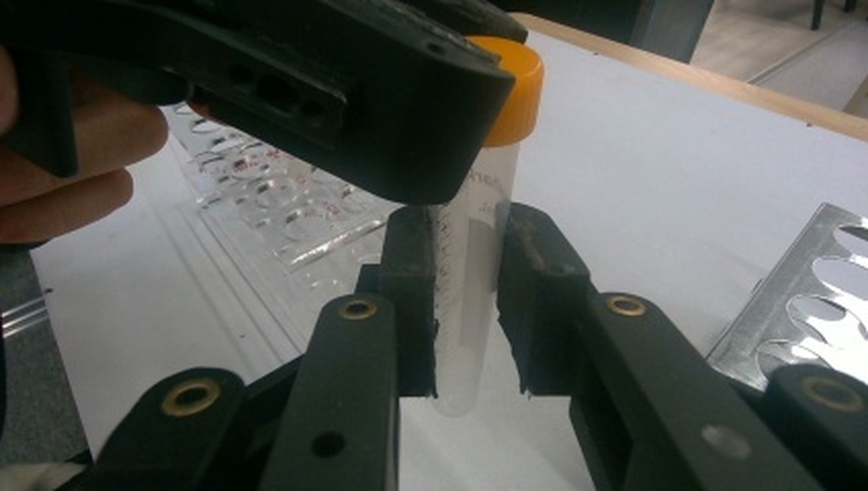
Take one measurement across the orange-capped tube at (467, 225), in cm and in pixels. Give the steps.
Actual size ≈ 1.4 cm
Endpoints: (433, 218), (503, 233)
Size in the image = √((503 - 433)² + (233 - 218)²) = 72 px
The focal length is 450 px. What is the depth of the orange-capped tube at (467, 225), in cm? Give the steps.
Depth = focal length · actual size / size in the image = 450 · 1.4 / 72 = 8.8 cm
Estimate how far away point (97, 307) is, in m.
0.22
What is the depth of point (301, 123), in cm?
6.5
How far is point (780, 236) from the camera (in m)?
0.26
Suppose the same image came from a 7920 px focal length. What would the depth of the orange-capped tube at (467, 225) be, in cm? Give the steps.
Depth = focal length · actual size / size in the image = 7920 · 1.4 / 72 = 154.0 cm
